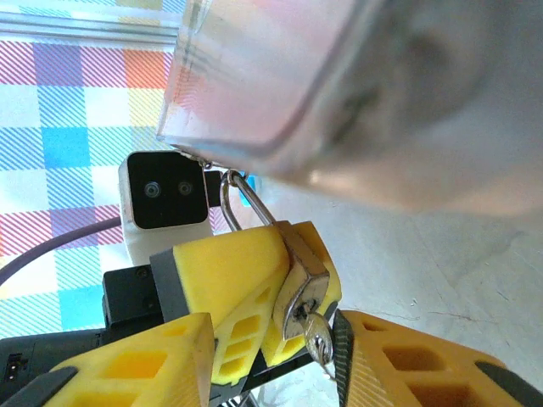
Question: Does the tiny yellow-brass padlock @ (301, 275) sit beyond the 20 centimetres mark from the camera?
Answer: No

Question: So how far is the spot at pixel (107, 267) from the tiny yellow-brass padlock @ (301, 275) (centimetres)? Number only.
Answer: 75.6

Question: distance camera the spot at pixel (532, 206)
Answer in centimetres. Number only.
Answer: 13.0

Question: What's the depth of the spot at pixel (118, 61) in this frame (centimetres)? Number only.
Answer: 74.6

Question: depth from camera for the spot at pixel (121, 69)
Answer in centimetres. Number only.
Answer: 74.8

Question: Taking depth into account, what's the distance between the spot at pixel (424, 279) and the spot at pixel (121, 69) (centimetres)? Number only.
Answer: 78.2

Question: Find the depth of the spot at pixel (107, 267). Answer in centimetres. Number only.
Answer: 74.5

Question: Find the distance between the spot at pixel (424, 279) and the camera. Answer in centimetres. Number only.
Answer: 18.5

